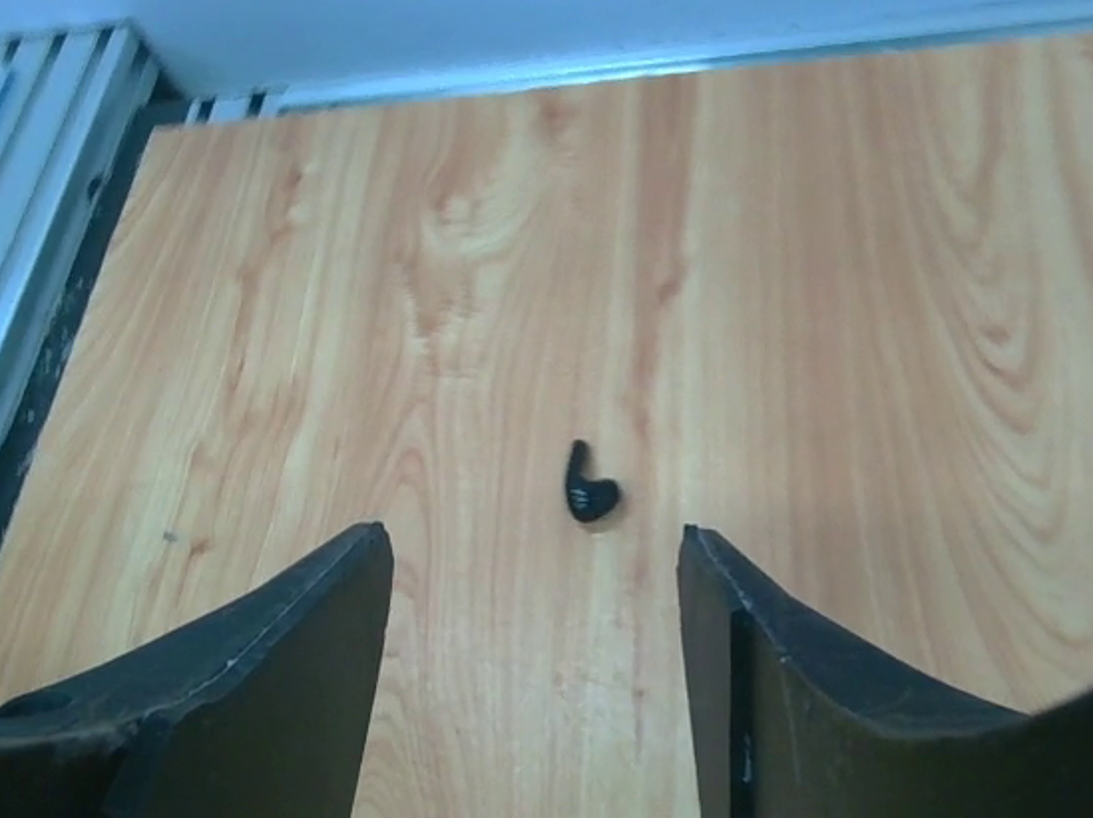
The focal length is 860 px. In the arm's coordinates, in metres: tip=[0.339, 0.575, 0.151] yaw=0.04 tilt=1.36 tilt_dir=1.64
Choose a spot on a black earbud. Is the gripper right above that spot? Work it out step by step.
Black earbud: pixel (594, 492)
Where the gripper would land: (607, 697)
Gap right in the image ≈ -0.002 m
Gap up in the image ≈ 0.067 m
Image right, in the arm's axes = (cos(yaw), sin(yaw)) = (cos(0.04), sin(0.04)) = (0.999, 0.040)
Image up, in the arm's axes = (-sin(yaw), cos(yaw)) = (-0.040, 0.999)
Move = gap right * image right + gap up * image up = -0.002 * (0.999, 0.040) + 0.067 * (-0.040, 0.999) = (-0.005, 0.067) m
New position = tip + move = (0.339, 0.575) + (-0.005, 0.067) = (0.334, 0.642) m
Distance to move = sqrt((-0.005)^2 + 0.067^2) = 0.067 m
Lined up (within 0.02 m)? 0.067 >= 0.02, so no
